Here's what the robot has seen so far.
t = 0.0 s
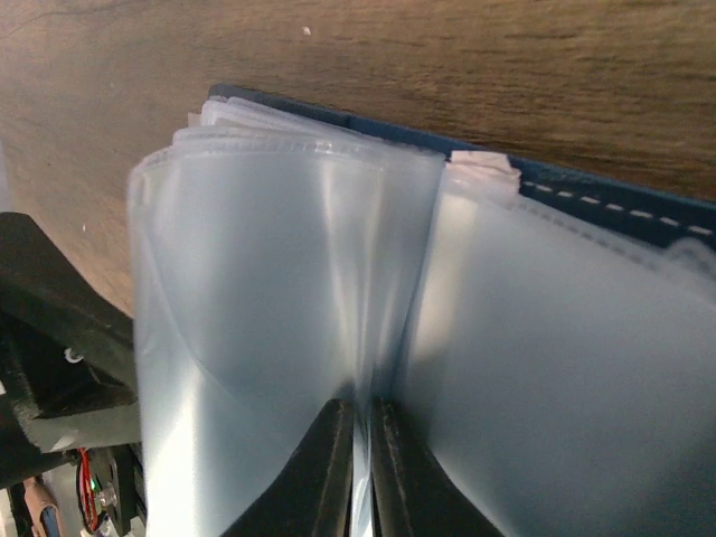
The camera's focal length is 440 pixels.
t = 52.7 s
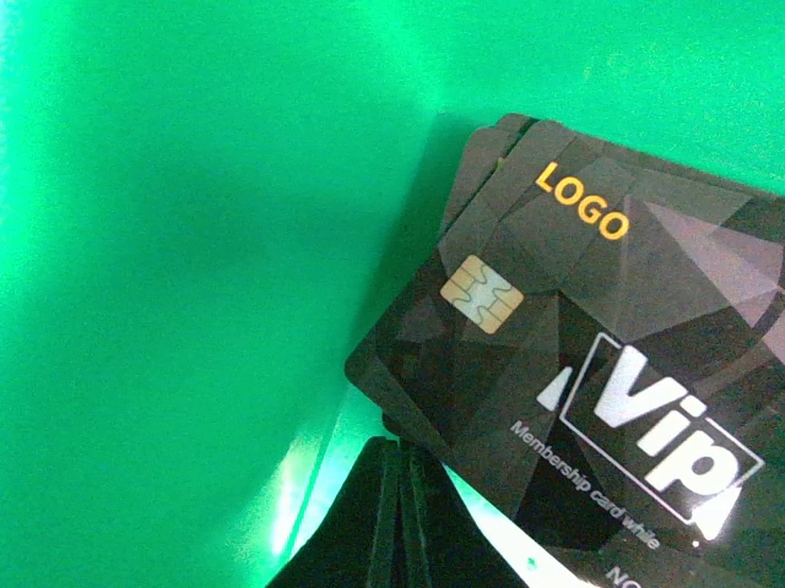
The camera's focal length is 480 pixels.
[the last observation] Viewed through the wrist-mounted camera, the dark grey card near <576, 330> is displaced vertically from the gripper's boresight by 3.5 centimetres up.
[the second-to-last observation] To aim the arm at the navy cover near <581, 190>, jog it 3.1 centimetres right and 5.5 centimetres up.
